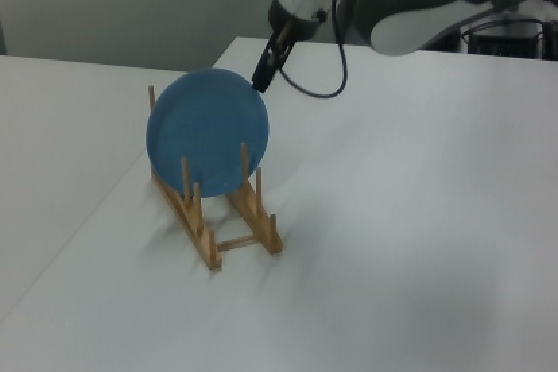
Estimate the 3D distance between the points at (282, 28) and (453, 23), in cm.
24.7
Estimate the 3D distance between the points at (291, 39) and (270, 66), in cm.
4.5
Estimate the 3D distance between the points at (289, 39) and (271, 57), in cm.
3.3
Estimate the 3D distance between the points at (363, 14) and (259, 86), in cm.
28.4
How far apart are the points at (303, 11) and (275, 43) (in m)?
0.087
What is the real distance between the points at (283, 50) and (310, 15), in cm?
8.4
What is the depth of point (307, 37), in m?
1.107
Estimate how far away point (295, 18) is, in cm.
107.5
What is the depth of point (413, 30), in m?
0.928
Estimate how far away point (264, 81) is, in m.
1.165
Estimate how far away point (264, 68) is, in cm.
113.1
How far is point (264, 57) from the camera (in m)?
1.118
